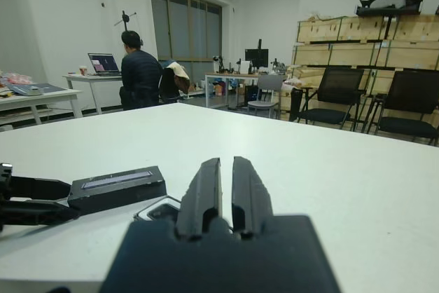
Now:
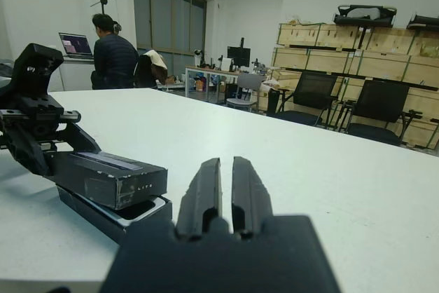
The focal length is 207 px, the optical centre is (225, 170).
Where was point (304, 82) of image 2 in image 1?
[328, 78]
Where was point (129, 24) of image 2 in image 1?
[149, 38]
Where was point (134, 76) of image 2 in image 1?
[158, 89]
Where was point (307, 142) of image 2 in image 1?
[348, 151]
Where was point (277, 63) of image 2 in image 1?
[298, 61]
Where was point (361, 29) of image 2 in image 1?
[386, 18]
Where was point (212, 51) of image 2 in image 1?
[230, 55]
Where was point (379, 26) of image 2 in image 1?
[406, 14]
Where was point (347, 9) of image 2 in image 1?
[370, 0]
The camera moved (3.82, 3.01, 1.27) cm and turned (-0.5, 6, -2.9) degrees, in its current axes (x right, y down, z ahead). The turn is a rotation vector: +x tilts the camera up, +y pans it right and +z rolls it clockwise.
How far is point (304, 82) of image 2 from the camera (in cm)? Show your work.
Same point in image 1: (328, 78)
Lens distortion: small
Without the rotation = (328, 78) rotated by (0.5, -6, 2.9) degrees = (307, 85)
Shift in x = 307 - 304 = 3 px, too small to triangulate
Estimated depth ≈ 254.5 cm
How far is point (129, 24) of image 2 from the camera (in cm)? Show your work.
Same point in image 1: (149, 38)
Lens distortion: small
Without the rotation = (149, 38) rotated by (0.5, -6, 2.9) degrees = (130, 25)
Shift in x = 130 - 129 = 1 px, too small to triangulate
Estimated depth ≈ 353.8 cm
